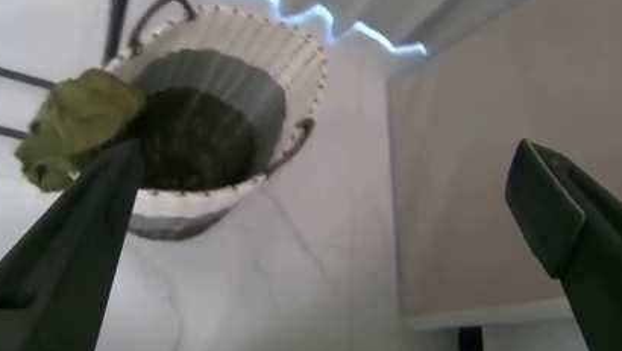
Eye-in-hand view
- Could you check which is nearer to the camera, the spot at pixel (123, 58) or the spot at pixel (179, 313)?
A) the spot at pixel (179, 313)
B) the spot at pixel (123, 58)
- B
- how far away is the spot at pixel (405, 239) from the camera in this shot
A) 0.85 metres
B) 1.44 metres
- B
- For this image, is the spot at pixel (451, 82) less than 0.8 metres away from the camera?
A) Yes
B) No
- B
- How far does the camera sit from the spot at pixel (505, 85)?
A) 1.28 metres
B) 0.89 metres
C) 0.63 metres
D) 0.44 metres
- A
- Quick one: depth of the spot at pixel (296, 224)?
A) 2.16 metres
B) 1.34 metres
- B
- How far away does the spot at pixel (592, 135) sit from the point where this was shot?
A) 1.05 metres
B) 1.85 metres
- A
